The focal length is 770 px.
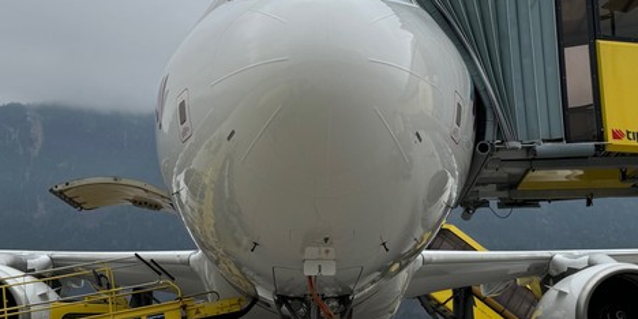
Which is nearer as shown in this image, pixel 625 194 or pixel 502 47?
pixel 502 47

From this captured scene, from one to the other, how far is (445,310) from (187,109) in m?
16.3

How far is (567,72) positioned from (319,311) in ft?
12.4

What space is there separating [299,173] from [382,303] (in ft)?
16.0

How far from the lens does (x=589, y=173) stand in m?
9.15

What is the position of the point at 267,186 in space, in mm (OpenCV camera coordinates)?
(-285, 148, 4296)

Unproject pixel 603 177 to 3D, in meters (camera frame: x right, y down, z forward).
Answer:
(3.41, 0.22, 9.12)

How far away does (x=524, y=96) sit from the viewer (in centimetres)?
678

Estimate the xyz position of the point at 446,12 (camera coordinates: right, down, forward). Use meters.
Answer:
(1.10, -1.26, 6.57)

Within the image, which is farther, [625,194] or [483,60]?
[625,194]

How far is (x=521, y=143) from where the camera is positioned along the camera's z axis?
6.50 metres

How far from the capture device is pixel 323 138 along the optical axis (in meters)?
4.06

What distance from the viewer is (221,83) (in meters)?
4.35

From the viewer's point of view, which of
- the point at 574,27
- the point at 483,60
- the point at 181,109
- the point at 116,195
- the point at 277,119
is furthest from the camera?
the point at 116,195

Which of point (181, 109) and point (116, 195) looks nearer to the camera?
point (181, 109)

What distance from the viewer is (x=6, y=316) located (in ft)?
27.4

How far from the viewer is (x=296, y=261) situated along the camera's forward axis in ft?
16.0

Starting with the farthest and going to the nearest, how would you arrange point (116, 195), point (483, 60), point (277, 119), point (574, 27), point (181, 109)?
1. point (116, 195)
2. point (574, 27)
3. point (483, 60)
4. point (181, 109)
5. point (277, 119)

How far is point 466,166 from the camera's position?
560 centimetres

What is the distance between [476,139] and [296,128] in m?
2.44

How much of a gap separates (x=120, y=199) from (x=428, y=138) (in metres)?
7.75

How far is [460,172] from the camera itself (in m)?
5.28

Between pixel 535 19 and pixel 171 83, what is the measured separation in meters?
3.67
